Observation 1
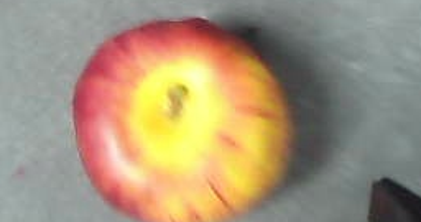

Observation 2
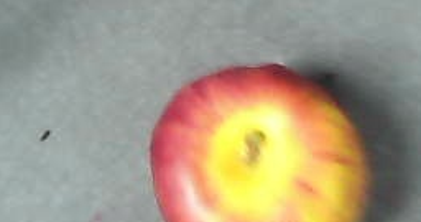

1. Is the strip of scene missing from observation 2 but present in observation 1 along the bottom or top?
bottom
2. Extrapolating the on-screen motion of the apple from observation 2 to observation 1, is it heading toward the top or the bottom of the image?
the top
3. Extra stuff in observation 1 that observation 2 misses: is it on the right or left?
right
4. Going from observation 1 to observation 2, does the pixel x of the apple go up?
yes
